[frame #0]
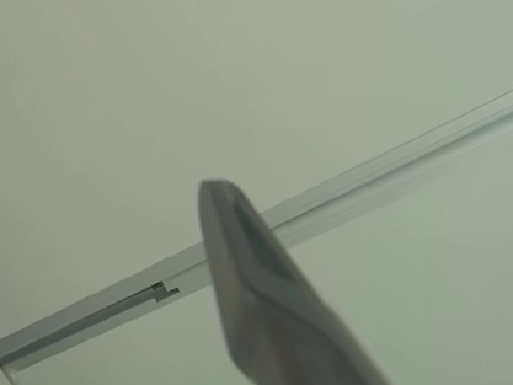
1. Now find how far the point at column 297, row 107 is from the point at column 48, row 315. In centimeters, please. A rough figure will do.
~42 centimeters
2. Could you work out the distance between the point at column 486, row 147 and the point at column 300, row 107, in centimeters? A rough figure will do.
About 25 centimeters, straight-line.
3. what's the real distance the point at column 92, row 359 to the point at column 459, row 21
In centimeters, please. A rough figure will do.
Roughly 64 centimeters in a straight line.
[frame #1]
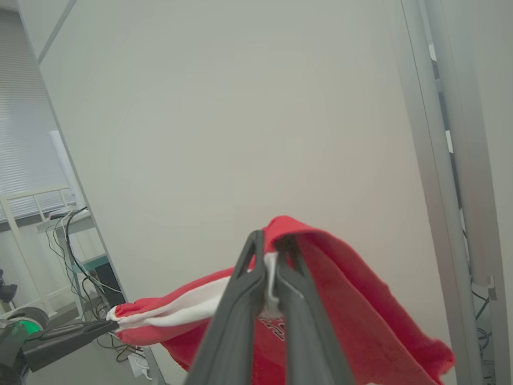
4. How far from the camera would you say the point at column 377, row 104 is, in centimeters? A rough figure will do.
The point at column 377, row 104 sits about 30 centimeters away.
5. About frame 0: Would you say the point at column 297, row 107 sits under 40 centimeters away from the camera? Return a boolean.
False
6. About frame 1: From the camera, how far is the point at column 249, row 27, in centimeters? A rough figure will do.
It's roughly 37 centimeters from the lens.
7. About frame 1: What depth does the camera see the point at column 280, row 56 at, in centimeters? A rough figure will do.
I'd estimate 35 centimeters.
